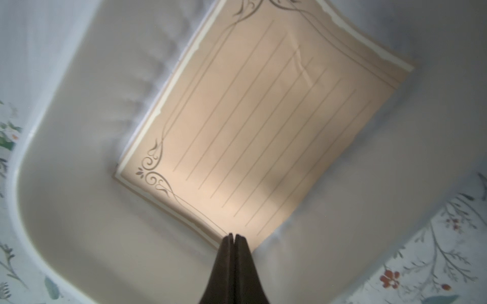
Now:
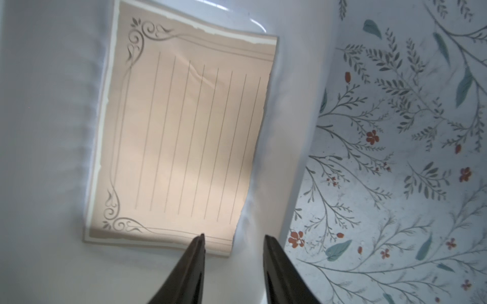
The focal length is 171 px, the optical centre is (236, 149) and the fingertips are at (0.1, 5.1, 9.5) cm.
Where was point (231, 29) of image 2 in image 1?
[361, 30]
